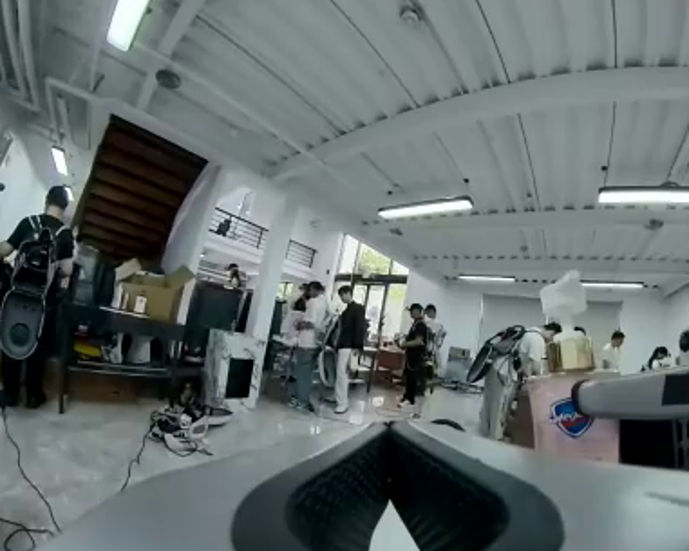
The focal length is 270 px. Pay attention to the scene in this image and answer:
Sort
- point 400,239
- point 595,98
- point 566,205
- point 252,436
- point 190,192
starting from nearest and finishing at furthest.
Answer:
point 595,98 → point 252,436 → point 566,205 → point 190,192 → point 400,239

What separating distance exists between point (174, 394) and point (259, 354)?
99.0cm

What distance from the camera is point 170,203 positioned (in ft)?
11.773

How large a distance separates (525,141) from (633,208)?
1.778m

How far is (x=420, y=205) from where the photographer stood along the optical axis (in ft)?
9.657

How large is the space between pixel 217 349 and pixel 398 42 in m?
3.054

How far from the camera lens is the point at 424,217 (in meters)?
3.965

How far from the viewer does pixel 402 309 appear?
4535mm

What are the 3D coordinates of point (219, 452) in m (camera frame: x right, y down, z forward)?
(-1.013, 1.338, 1.837)

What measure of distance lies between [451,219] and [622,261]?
3220mm

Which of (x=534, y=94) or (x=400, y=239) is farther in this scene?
(x=400, y=239)

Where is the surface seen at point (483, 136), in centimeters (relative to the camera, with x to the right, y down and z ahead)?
(117.7, -125.8, 206.9)

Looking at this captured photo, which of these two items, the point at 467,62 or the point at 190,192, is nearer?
the point at 467,62

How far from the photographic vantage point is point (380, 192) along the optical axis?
141.54 inches

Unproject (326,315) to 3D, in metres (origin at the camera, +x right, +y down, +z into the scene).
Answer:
(-0.225, 0.479, 3.302)

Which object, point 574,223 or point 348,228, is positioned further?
point 348,228

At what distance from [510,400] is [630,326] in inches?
139.99

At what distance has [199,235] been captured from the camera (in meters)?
3.110

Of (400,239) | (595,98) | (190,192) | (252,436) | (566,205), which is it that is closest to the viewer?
(595,98)

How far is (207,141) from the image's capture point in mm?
2750

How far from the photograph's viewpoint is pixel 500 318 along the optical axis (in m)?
4.183

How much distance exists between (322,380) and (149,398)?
1942mm

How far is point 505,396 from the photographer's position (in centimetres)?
220.0
